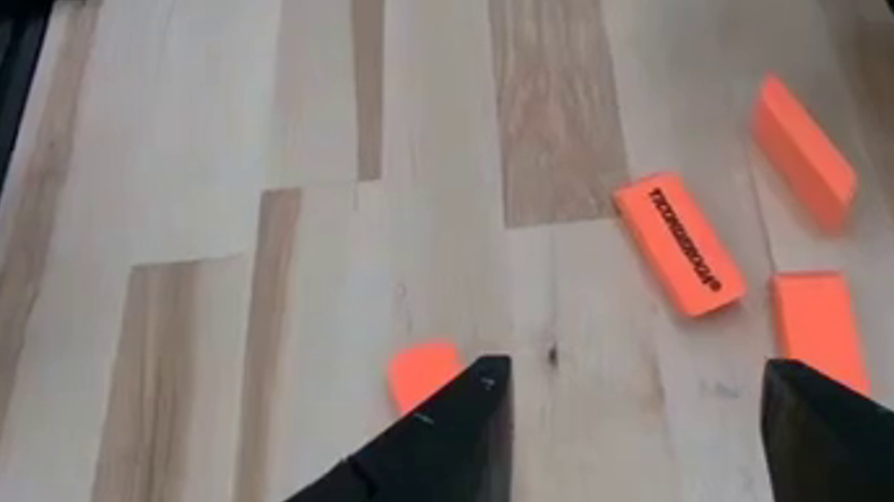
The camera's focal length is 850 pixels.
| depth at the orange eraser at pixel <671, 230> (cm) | 27.9 |
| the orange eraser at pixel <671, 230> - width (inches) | 0.9 |
